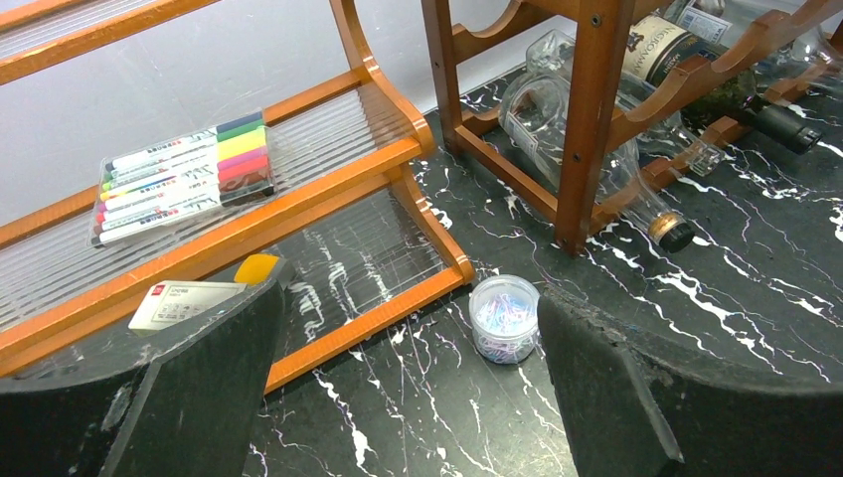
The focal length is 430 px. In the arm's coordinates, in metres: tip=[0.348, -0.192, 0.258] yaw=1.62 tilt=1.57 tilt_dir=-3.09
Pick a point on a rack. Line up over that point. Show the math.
Rack: at (604, 126)
Going straight down, the gripper lands at: (461, 462)
Gap right in the image ≈ 0.130 m
Gap up in the image ≈ 0.181 m
Image right, in the arm's axes = (cos(yaw), sin(yaw)) = (cos(1.62), sin(1.62)) = (-0.049, 0.999)
Image up, in the arm's axes = (-sin(yaw), cos(yaw)) = (-0.999, -0.049)
Move = gap right · image right + gap up · image up = 0.130 · (-0.049, 0.999) + 0.181 · (-0.999, -0.049) = (-0.187, 0.121) m
Target = tip + move = (0.348, -0.192) + (-0.187, 0.121) = (0.161, -0.071) m
Distance to move = √((-0.187)² + 0.121²) = 0.223 m
Lined up already (within 0.02 m)? 0.223 ≥ 0.02, so no
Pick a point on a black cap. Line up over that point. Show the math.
Black cap: at (680, 234)
Going straight down, the gripper lands at: (461, 462)
Gap right in the image ≈ 0.201 m
Gap up in the image ≈ 0.154 m
Image right, in the arm's axes = (cos(yaw), sin(yaw)) = (cos(1.62), sin(1.62)) = (-0.049, 0.999)
Image up, in the arm's axes = (-sin(yaw), cos(yaw)) = (-0.999, -0.049)
Move = gap right · image right + gap up · image up = 0.201 · (-0.049, 0.999) + 0.154 · (-0.999, -0.049) = (-0.164, 0.193) m
Target = tip + move = (0.348, -0.192) + (-0.164, 0.193) = (0.184, 0.001) m
Distance to move = √((-0.164)² + 0.193²) = 0.253 m
Lined up already (within 0.02 m)? 0.253 ≥ 0.02, so no
